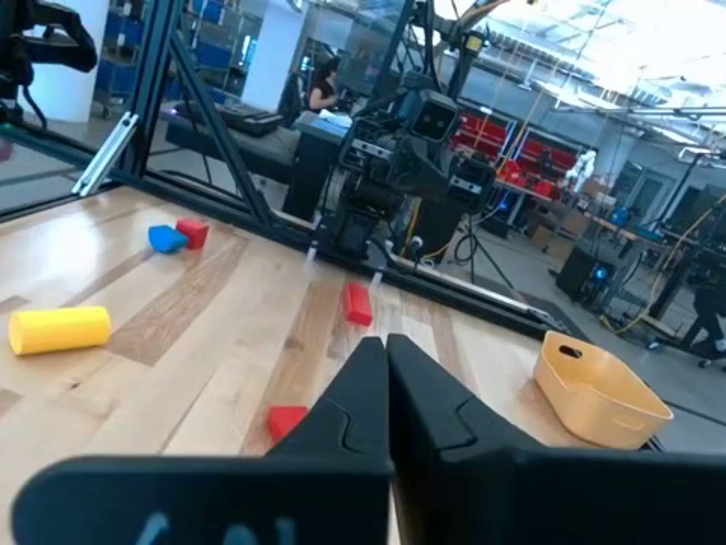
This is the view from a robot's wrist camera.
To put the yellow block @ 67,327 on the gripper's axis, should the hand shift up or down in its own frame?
down

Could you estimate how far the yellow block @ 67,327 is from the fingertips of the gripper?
31.6 cm

